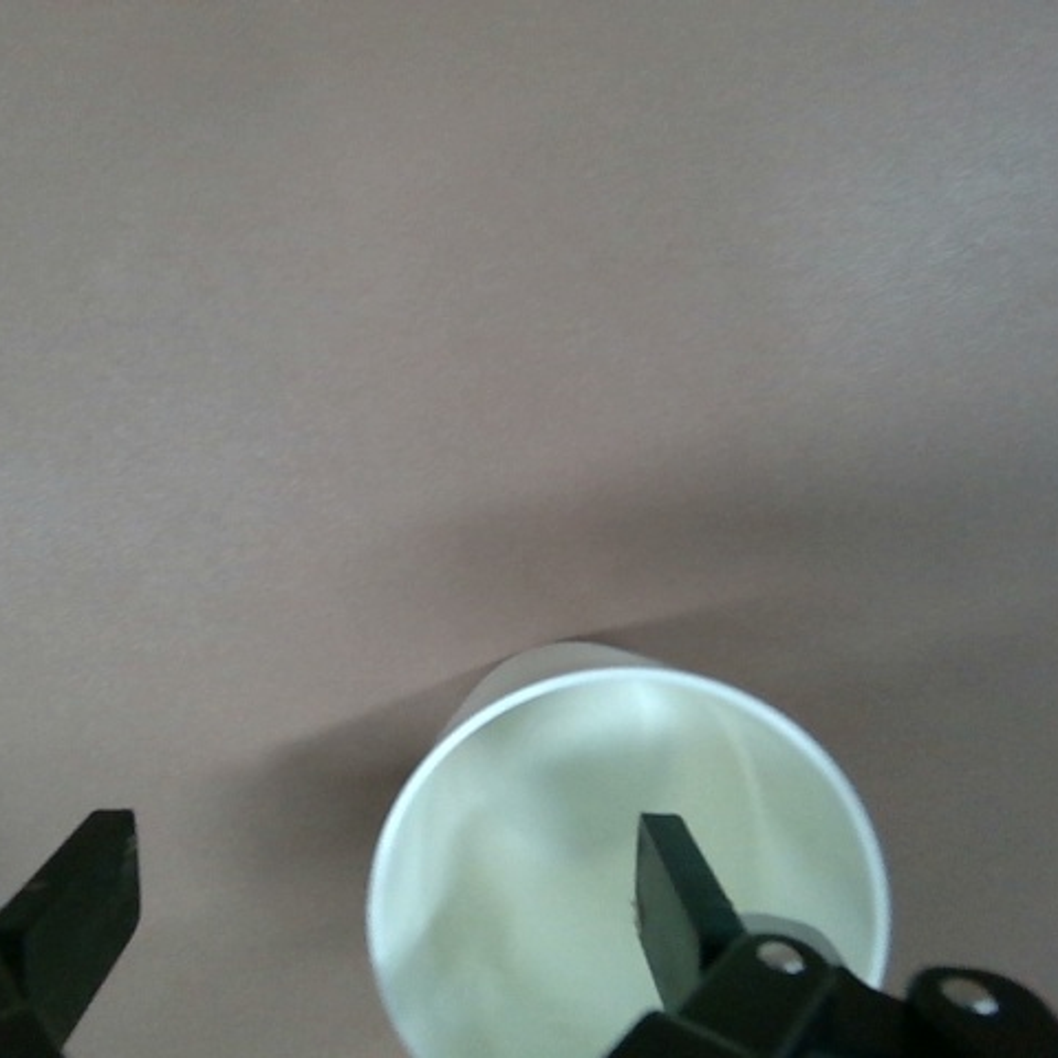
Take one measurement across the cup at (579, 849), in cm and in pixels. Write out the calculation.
True size ≈ 7.4 cm
Endpoints: (368, 904), (846, 780)
Size in the image = sqrt((846 - 368)^2 + (904 - 780)^2) = 494 px
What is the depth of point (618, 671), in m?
0.152
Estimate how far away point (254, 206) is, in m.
0.207
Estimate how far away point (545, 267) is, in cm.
20.5
